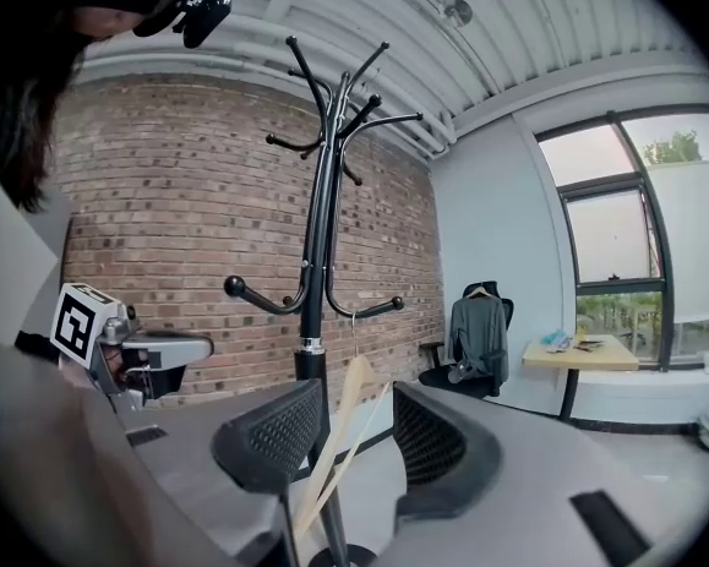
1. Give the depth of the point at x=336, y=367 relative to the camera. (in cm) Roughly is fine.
Around 103 cm.
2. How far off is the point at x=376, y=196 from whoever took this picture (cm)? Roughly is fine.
I'd estimate 131 cm.
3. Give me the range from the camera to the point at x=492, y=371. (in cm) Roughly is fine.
It's 98 cm away.
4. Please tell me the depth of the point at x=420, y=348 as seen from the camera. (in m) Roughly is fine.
Its depth is about 1.49 m.
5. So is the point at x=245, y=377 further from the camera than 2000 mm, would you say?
No
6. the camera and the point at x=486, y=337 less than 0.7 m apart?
No
